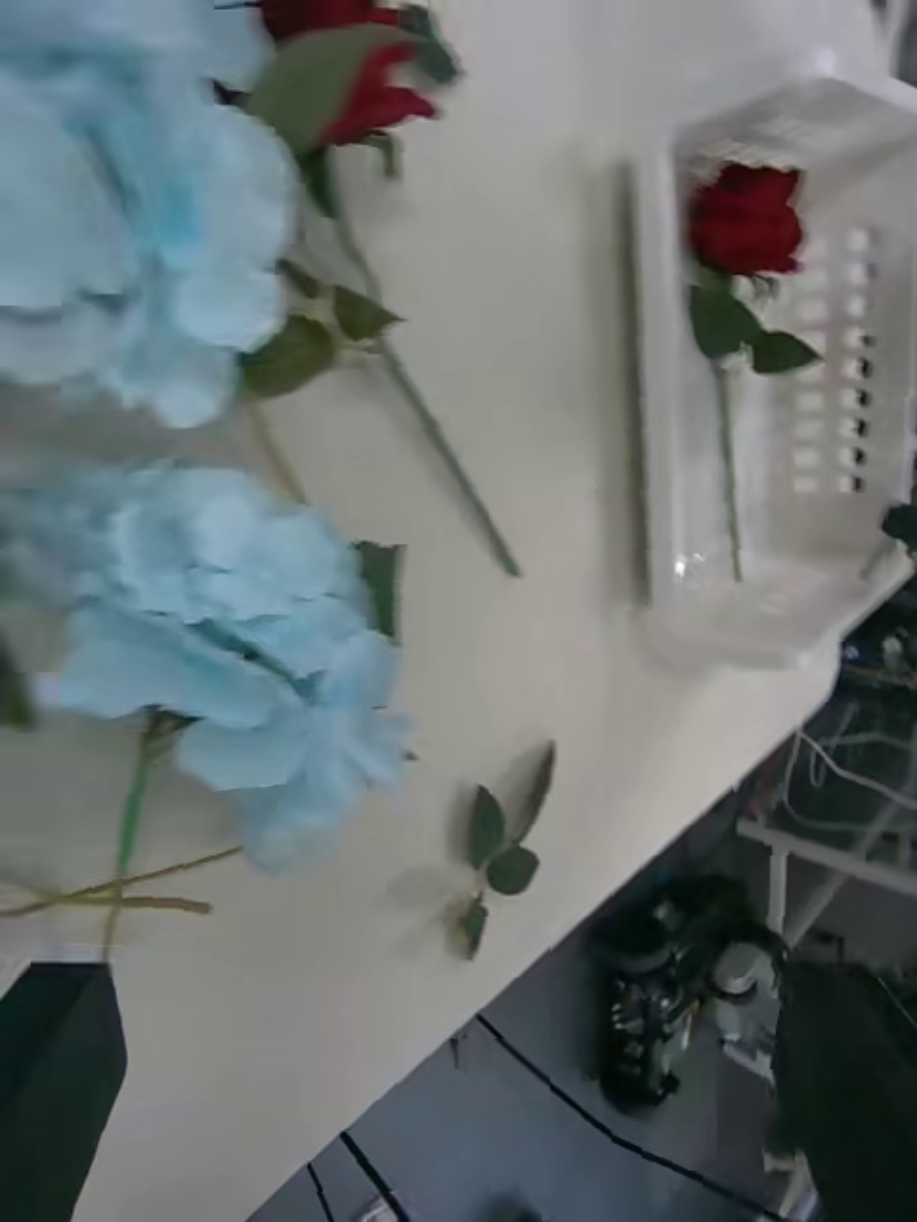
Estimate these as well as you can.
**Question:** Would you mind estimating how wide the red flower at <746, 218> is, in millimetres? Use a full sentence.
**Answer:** To grasp the red flower at <746, 218>, the gripper must open about 68 millimetres.

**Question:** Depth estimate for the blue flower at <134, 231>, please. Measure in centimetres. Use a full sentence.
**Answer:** Seen from the camera, the blue flower at <134, 231> lies at a depth of 18.8 centimetres.

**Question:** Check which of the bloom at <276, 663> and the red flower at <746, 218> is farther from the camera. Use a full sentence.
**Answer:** Between the bloom at <276, 663> and the red flower at <746, 218>, the one lying at greater depth is the red flower.

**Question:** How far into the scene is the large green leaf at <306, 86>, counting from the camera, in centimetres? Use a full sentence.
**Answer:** The large green leaf at <306, 86> appears at a camera distance of 24.8 centimetres.

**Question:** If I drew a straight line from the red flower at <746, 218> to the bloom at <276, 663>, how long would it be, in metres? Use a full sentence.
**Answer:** The Euclidean distance from the red flower at <746, 218> to the bloom at <276, 663> measures 0.456 metres.

